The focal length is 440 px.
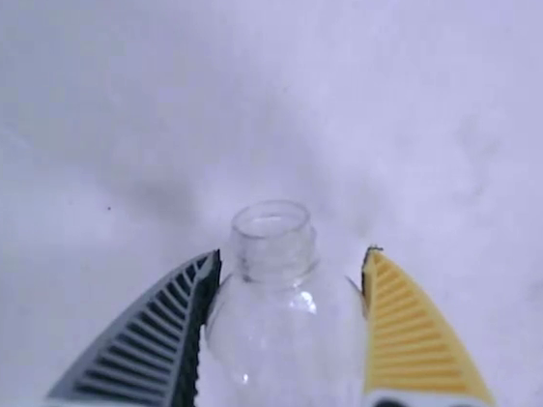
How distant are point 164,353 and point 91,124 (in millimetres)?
84

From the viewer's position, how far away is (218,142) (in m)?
0.142

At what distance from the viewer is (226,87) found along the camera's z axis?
13.8 cm

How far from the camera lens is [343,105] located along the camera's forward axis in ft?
0.462

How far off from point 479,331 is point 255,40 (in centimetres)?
12.8

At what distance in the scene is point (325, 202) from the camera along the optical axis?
0.147 meters

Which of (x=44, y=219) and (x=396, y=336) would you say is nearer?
(x=396, y=336)

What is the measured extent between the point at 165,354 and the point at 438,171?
105 millimetres

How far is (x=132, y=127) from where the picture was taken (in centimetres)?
14.0

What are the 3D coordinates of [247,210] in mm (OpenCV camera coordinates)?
(-8, 2, 147)

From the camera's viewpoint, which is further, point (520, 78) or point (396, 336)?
point (520, 78)

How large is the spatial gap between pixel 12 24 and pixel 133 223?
7.2cm

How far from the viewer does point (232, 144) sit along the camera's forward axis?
0.467 ft

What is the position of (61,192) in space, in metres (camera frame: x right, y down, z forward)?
(-0.070, -0.004, 0.145)

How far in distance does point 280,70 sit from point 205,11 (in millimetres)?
29

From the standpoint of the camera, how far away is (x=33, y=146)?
0.460 feet

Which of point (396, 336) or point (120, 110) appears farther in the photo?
point (120, 110)

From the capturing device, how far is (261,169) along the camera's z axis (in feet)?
0.474

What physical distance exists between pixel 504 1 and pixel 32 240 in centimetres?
17.2

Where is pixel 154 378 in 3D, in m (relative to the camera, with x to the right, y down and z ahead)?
(-0.022, 0.033, 0.084)

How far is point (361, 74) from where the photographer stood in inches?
5.48
